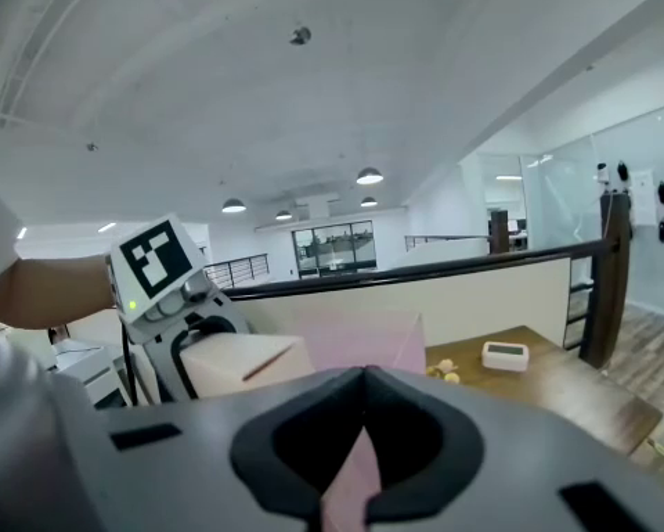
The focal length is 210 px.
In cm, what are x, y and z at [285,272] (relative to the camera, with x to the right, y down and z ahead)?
(-178.8, 24.2, 806.1)

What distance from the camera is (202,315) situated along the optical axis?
21.5 cm

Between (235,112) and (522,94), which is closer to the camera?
(522,94)

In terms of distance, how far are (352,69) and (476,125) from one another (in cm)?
192.3

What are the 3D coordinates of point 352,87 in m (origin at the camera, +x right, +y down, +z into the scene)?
(0.221, -2.790, 2.666)

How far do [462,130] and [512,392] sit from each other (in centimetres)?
288.2

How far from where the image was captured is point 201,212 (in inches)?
224.94

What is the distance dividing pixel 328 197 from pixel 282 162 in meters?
2.180

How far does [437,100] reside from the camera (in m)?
2.330

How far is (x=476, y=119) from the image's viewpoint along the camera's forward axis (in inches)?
65.87

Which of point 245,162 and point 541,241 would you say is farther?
point 245,162

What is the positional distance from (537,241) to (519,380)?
13.146 feet

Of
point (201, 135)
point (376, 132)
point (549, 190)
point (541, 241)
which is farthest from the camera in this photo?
point (376, 132)

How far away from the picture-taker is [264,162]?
471.7 centimetres

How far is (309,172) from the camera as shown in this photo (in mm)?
5555

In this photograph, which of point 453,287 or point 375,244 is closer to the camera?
point 453,287

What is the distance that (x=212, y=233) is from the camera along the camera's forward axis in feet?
20.634

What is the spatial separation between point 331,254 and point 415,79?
19.515 ft

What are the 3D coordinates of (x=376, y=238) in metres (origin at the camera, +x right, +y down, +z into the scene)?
(1.583, -0.961, 7.226)

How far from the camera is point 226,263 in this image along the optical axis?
21.379 feet

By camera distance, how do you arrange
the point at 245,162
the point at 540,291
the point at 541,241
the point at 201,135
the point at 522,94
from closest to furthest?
1. the point at 540,291
2. the point at 522,94
3. the point at 541,241
4. the point at 201,135
5. the point at 245,162

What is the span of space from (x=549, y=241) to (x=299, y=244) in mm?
7349

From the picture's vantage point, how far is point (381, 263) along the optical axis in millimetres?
7331
